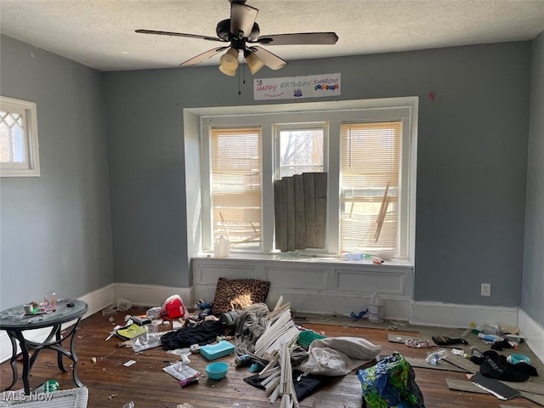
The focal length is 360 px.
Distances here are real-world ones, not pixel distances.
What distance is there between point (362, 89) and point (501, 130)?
131 centimetres

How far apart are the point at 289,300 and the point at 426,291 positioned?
1.41m

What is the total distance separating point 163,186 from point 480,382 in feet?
11.2

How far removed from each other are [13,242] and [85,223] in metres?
0.87

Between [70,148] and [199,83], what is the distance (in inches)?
57.8

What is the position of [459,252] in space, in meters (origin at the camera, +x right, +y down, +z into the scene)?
(1.79, 0.47, 3.44)

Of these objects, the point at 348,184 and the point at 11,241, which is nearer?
the point at 11,241

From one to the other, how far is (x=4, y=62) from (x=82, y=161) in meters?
1.13

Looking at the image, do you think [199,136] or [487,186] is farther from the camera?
[199,136]

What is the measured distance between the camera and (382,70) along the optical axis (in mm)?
3486

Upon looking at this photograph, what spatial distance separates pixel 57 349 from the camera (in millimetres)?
2510

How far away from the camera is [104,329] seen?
11.7 feet

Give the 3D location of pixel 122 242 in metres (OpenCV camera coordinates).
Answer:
(-1.75, 0.45, 4.22)

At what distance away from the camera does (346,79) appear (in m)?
3.57

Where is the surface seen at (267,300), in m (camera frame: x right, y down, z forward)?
(-0.05, 1.08, 4.01)

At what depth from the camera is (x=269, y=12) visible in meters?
2.57

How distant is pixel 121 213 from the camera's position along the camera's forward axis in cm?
419

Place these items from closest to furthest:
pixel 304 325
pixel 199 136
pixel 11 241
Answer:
1. pixel 11 241
2. pixel 304 325
3. pixel 199 136

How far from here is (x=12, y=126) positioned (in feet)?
10.1

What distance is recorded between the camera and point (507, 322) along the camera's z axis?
3.36 meters

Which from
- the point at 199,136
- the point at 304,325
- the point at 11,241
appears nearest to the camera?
the point at 11,241

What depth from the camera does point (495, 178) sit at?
130 inches

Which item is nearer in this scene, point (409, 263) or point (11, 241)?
point (11, 241)
